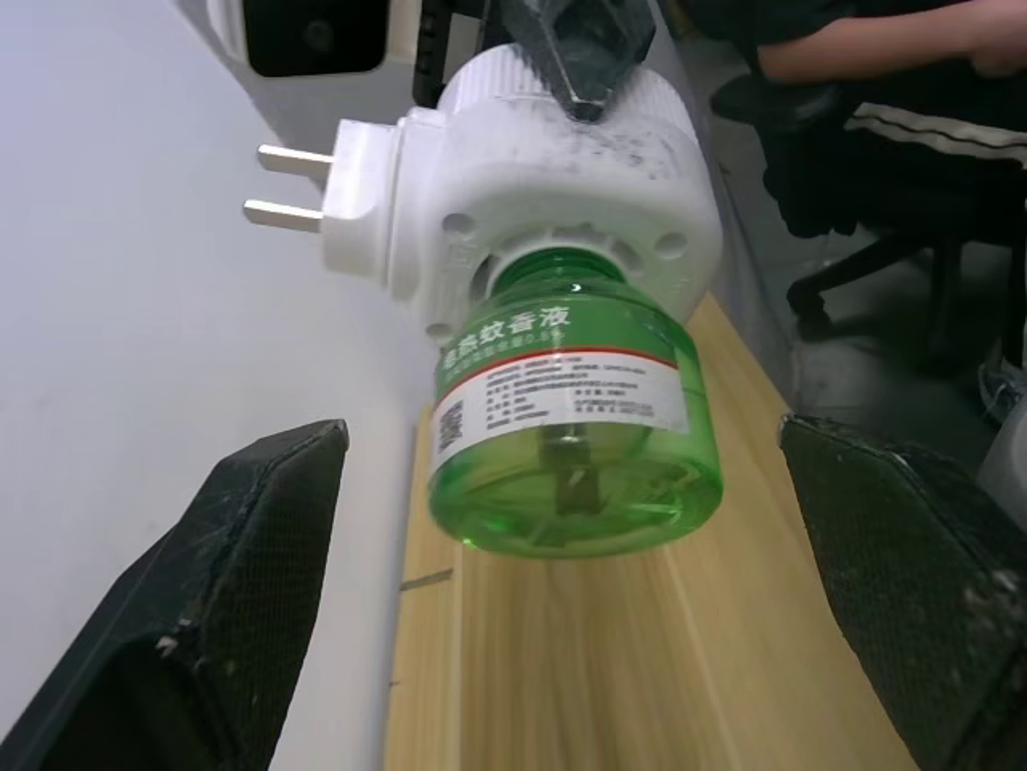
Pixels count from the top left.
- width of the small bottle in scene: 3.9 centimetres
